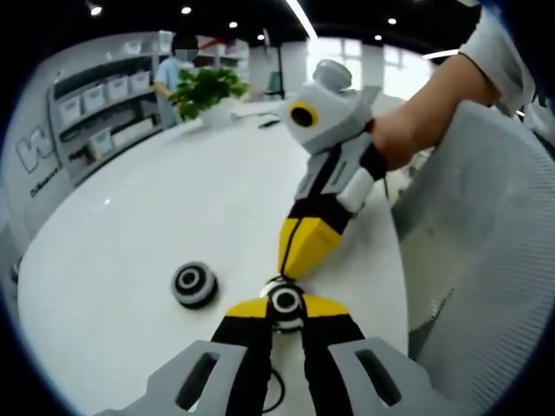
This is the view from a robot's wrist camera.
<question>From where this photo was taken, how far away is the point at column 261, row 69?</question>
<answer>About 3.589 m.</answer>
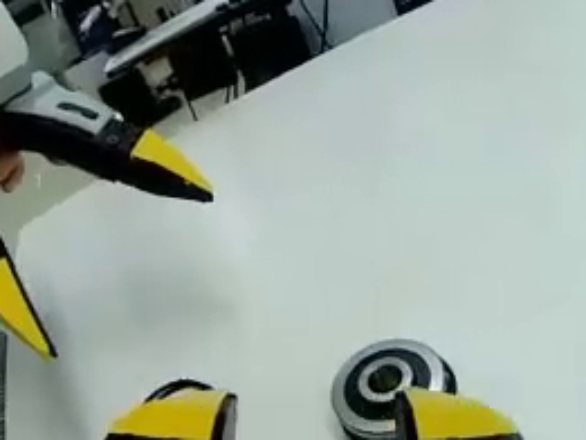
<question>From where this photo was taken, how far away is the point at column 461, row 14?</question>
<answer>About 0.572 m.</answer>
